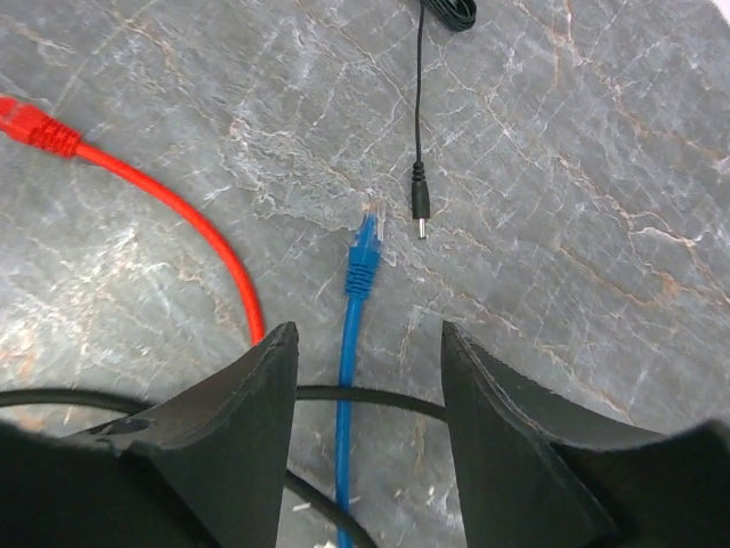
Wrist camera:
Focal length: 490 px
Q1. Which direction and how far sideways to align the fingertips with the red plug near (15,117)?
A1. Left 13.8 cm.

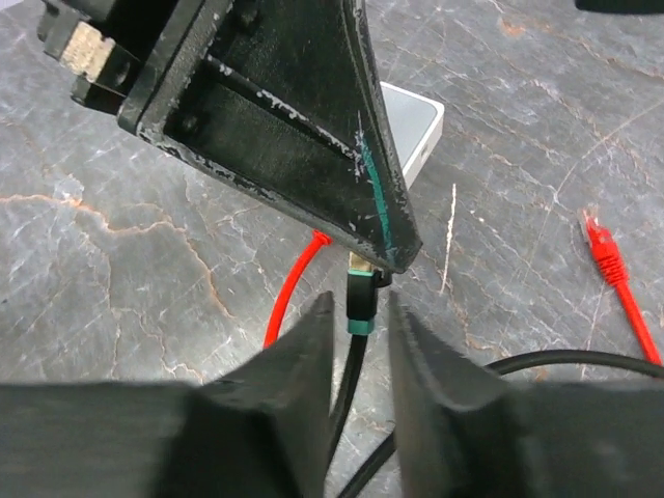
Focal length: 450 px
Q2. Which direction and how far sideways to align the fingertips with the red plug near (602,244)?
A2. Right 12.8 cm.

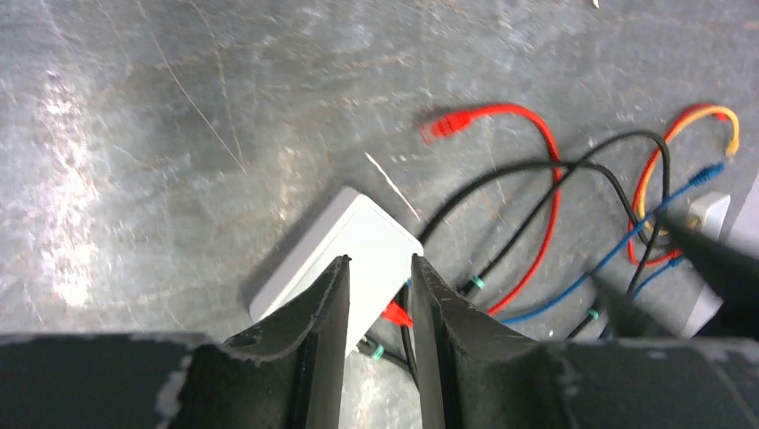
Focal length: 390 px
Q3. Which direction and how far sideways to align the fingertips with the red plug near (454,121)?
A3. Right 5.0 cm.

